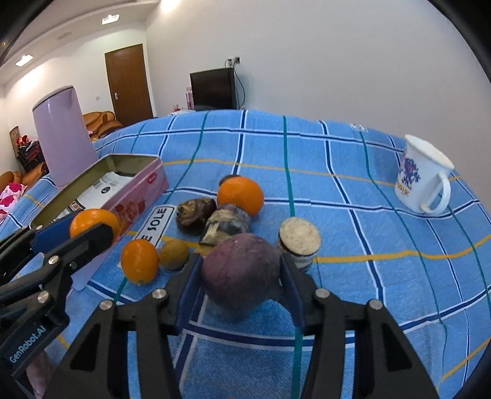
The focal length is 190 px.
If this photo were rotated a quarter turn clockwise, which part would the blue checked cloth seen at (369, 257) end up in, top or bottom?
Bottom.
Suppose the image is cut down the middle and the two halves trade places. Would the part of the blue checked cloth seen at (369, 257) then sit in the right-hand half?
No.
